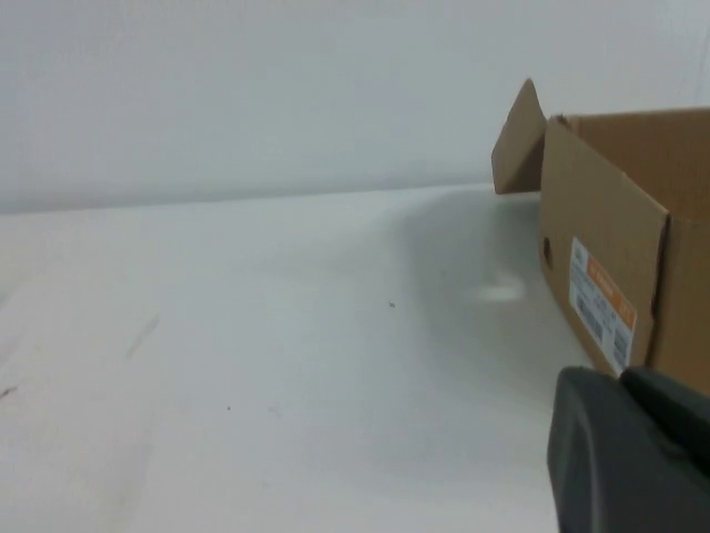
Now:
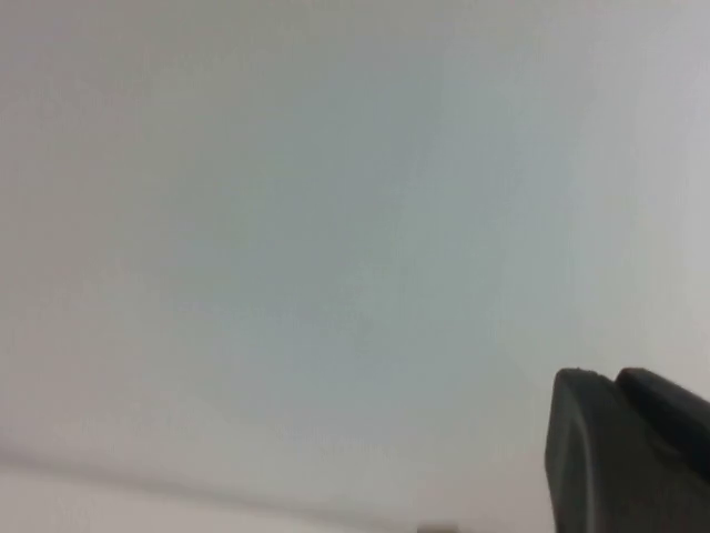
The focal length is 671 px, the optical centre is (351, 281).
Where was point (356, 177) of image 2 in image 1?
out of view
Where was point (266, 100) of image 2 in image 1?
out of view
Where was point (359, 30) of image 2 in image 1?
out of view
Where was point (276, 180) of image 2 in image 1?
out of view
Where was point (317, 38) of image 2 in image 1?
out of view
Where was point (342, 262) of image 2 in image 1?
out of view
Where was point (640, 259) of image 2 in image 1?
out of view
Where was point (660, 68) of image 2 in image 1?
out of view
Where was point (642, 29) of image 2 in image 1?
out of view
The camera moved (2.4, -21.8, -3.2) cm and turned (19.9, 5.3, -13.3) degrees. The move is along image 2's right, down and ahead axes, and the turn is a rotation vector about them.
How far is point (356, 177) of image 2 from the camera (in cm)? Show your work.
Match in image 1: out of view, so can't triangulate
Estimated depth ≈ 57.7 cm
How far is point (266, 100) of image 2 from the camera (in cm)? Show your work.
Match in image 1: out of view, so can't triangulate
Estimated depth ≈ 54.8 cm
